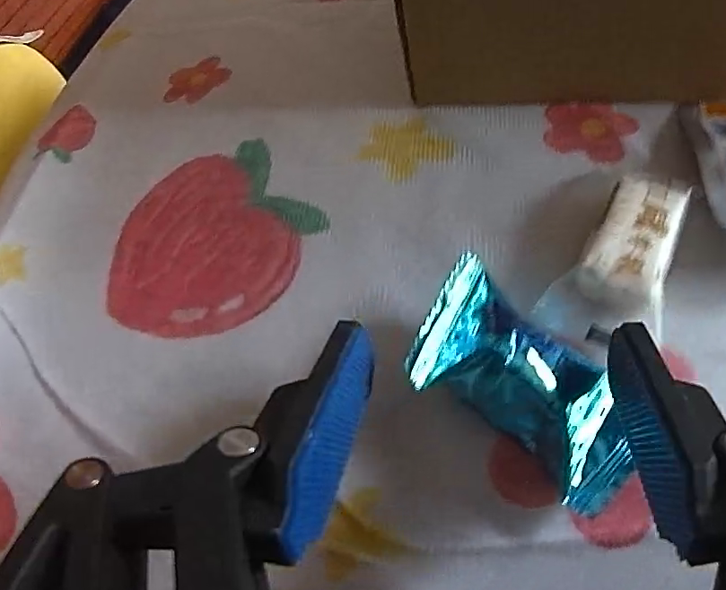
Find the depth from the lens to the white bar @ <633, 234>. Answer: Roughly 5.1 inches
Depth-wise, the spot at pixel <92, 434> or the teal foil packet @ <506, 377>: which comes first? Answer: The teal foil packet @ <506, 377>
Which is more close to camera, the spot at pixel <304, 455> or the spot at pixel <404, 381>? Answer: The spot at pixel <304, 455>
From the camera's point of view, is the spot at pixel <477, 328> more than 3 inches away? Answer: Yep
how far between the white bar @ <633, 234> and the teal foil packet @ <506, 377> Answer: Roughly 2.0 inches
